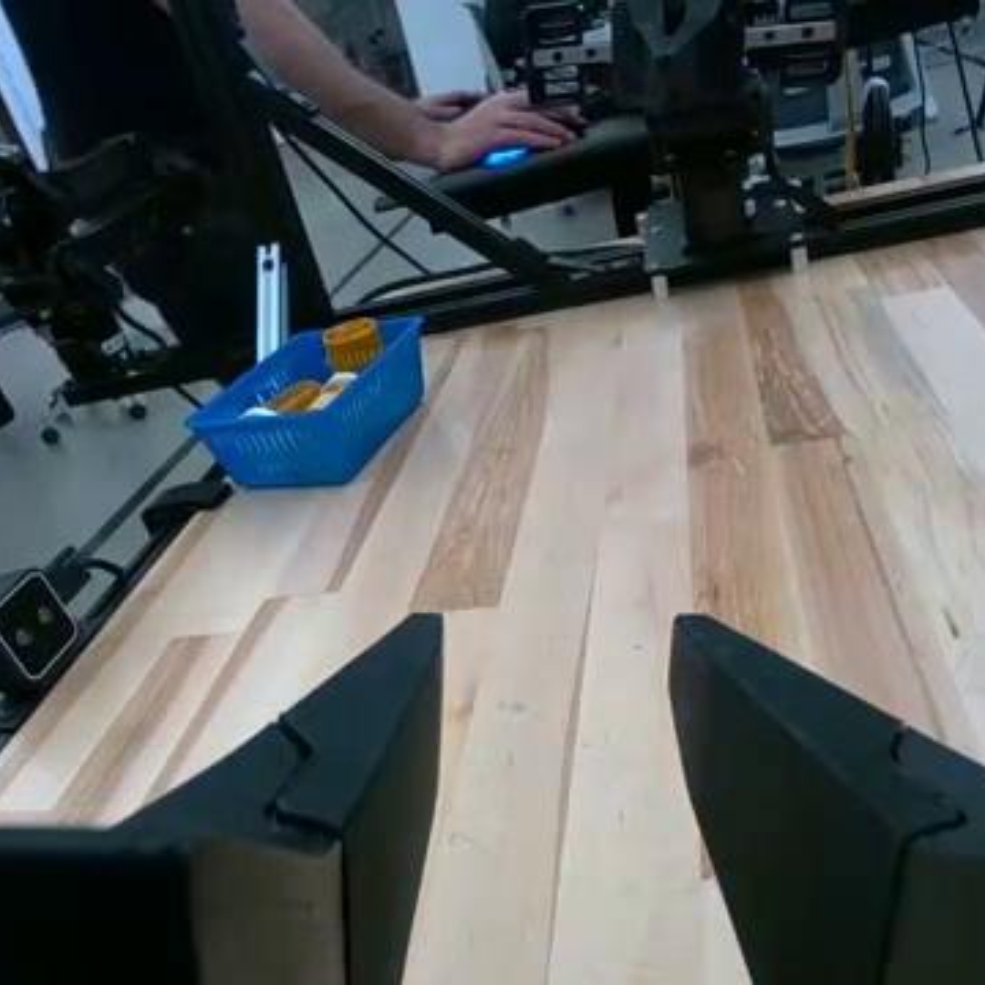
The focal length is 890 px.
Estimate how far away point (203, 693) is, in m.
0.415
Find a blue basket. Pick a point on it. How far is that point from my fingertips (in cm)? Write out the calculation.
Where the fingertips would meet: at (561, 648), depth ≈ 10.9 cm
Blue basket: at (299, 450), depth ≈ 56.1 cm
Ahead = object depth − fingertip depth = 56.1 − 10.9 = 45.2 cm
Right of the fingertips ≈ -12.1 cm
Down from the fingertips ≈ -4.8 cm
Total distance = √(ahead² + right² + down²) = √(45.2² + (-12.1)² + (-4.8)²) = 47.0 cm
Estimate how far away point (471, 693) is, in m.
0.366
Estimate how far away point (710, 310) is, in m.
0.674
